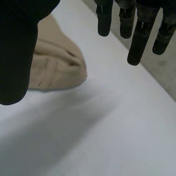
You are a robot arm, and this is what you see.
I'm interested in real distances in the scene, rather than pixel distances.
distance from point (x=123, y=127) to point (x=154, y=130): 113 millimetres
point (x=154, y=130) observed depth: 418 millimetres
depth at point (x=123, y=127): 384 millimetres
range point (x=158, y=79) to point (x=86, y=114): 419 millimetres
